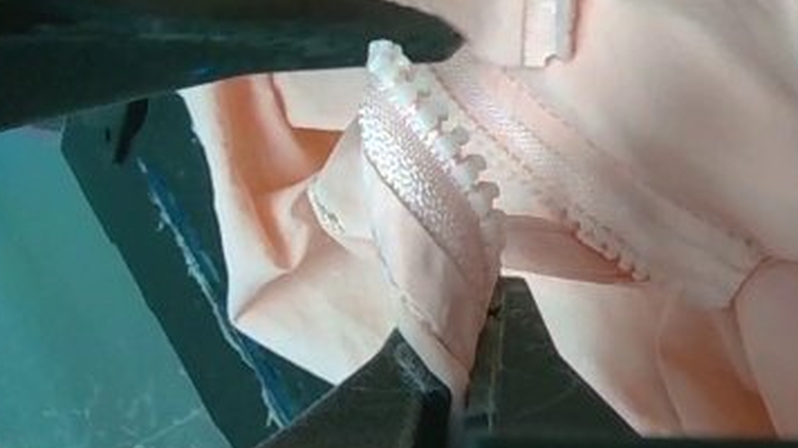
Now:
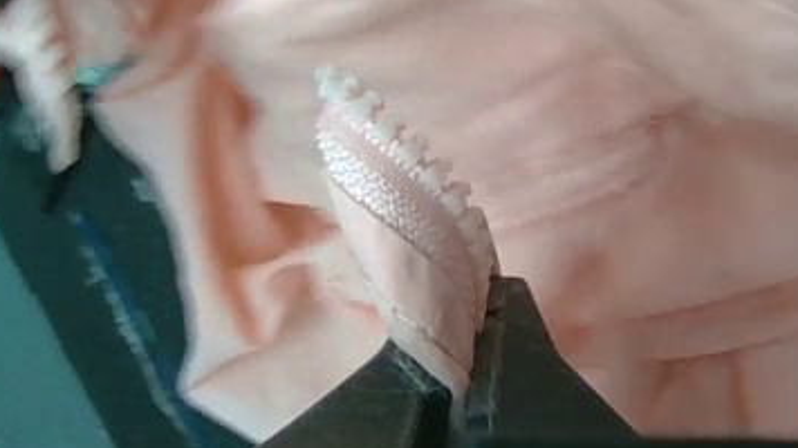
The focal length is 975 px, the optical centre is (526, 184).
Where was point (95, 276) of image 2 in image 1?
[163, 221]
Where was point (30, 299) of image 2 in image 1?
[113, 248]
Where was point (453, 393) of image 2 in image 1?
on the gripper
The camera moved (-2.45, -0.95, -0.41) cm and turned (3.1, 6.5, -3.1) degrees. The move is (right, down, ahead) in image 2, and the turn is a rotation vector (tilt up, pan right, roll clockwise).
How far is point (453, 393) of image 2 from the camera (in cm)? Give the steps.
Same point in image 1: it moves with the camera, so can't triangulate
Estimated depth ≈ 9.7 cm
